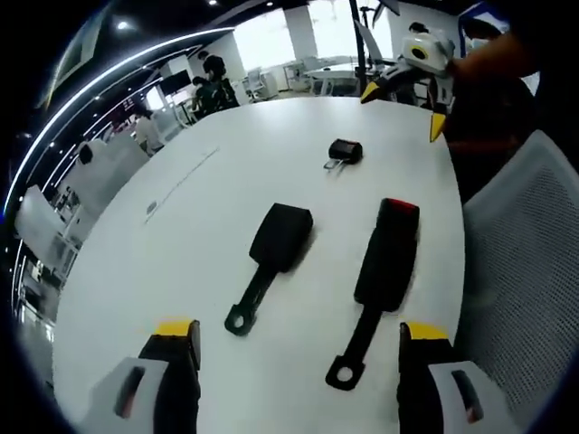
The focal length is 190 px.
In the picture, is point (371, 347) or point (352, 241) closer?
point (371, 347)

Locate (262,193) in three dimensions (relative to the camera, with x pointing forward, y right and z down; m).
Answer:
(0.302, -0.058, -0.058)

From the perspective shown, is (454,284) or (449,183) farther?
(449,183)

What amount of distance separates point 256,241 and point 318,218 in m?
0.089

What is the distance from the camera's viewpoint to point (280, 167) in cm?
33.9

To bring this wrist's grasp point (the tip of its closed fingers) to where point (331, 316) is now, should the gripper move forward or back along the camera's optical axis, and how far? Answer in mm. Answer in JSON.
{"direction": "forward", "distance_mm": 59}

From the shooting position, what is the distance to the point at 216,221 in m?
0.284

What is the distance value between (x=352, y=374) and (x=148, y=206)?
52.3 centimetres

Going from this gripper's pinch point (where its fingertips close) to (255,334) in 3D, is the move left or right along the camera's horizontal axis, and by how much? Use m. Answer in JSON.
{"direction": "left", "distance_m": 0.048}

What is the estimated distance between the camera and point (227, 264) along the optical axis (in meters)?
0.232

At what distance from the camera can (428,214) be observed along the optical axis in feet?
0.734

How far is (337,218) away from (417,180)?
0.526 feet

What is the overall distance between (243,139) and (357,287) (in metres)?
0.464

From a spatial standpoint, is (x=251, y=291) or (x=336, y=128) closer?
(x=251, y=291)

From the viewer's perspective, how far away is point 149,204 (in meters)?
0.376

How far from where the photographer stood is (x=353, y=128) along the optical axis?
15.76 inches

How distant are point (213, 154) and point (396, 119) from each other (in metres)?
0.509

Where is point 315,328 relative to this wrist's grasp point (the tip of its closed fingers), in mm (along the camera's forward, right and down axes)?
(54, 13, 39)

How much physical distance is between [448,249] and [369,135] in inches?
11.84

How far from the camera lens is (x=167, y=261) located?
0.253 metres

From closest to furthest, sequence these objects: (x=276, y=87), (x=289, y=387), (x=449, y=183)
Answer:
(x=289, y=387), (x=449, y=183), (x=276, y=87)

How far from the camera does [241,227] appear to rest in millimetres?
266

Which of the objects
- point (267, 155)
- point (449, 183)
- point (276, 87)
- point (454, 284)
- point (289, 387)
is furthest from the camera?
point (276, 87)

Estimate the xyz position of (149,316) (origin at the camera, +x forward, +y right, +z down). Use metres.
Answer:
(0.197, -0.219, 0.127)

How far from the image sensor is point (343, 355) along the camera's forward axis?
14.6 centimetres

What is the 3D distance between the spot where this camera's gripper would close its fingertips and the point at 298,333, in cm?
7.0

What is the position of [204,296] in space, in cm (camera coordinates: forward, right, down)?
(20.9, -11.9, 8.3)
